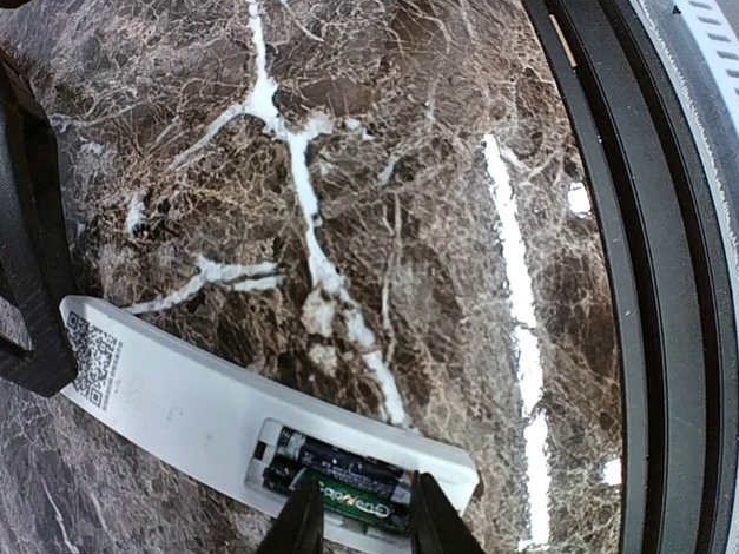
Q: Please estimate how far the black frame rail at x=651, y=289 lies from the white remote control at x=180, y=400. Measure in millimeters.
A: about 157 millimeters
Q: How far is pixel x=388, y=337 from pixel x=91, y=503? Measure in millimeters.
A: about 147 millimeters
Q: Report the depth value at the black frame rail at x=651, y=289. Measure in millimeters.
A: about 118 millimeters
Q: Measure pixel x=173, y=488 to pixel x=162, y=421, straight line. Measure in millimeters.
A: about 41 millimeters
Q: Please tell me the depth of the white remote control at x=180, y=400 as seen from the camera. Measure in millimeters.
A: about 106 millimeters
